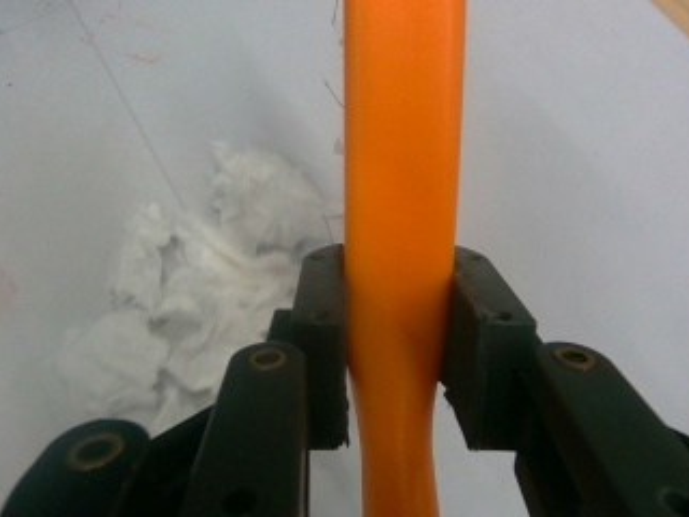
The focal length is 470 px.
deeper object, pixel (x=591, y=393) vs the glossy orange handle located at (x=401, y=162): The glossy orange handle located at (x=401, y=162)
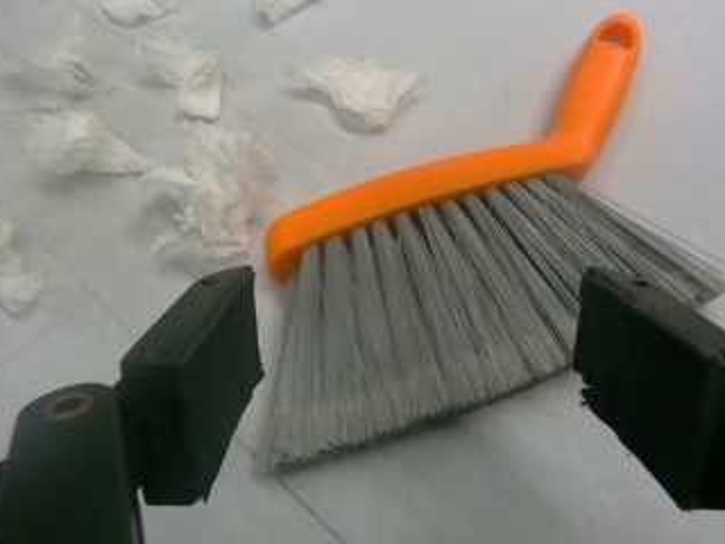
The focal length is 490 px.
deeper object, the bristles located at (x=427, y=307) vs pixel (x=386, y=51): Pixel (x=386, y=51)
